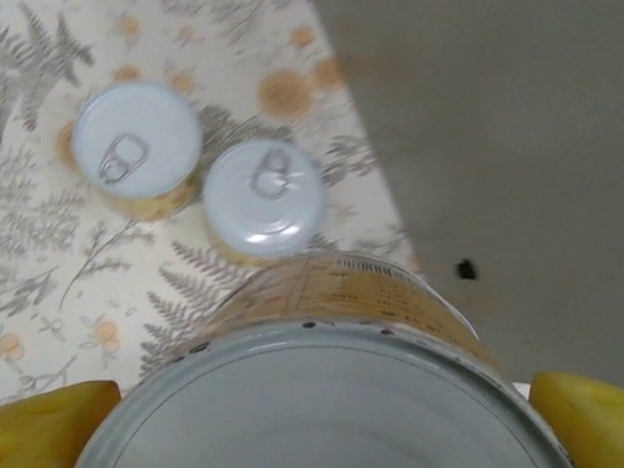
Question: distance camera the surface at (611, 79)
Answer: 7.3 in, roughly.

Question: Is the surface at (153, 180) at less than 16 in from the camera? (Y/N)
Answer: Y

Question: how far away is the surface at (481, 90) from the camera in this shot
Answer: That's 10.1 in.

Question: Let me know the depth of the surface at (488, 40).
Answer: Approximately 9.4 in.

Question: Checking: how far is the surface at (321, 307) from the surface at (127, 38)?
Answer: Estimated: 14.9 in.

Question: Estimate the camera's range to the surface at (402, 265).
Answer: It's about 15.6 in away.

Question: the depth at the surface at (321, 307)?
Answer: It's roughly 3.0 in from the lens.

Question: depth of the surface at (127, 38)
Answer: The depth is 15.4 in.

